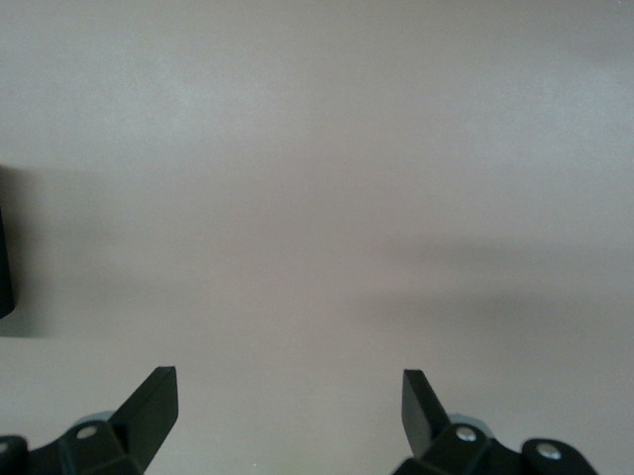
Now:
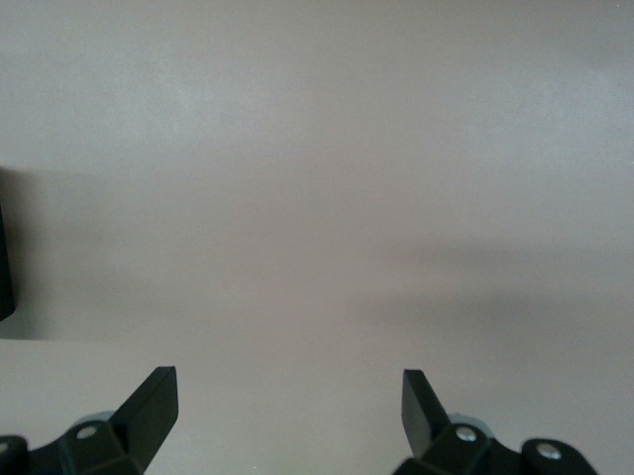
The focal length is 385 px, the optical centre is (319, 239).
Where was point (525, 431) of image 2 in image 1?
[525, 431]
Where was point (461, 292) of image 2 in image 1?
[461, 290]
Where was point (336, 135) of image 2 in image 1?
[336, 132]
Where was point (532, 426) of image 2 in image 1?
[532, 425]
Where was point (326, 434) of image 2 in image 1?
[326, 432]
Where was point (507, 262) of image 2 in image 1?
[508, 260]
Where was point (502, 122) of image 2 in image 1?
[503, 120]
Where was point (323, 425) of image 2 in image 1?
[323, 423]
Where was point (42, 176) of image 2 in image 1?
[41, 174]
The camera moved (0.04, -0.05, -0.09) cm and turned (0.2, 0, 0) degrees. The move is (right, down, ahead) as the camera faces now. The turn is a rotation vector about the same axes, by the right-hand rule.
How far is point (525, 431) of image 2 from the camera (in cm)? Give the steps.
Same point in image 1: (525, 431)
Lens distortion: small
With the camera's turn undone = (525, 431) rotated by (-0.2, 0, 0) degrees = (525, 433)
Disparity in y = 433 - 431 = 2 px, too small to triangulate
Estimated depth ~ 58.0 cm
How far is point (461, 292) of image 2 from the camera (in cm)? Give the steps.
Same point in image 1: (461, 290)
Lens distortion: small
With the camera's turn undone = (461, 290) rotated by (-0.2, 0, 0) degrees = (461, 291)
Disparity in y = 291 - 292 = -1 px, too small to triangulate
Estimated depth ~ 53.9 cm
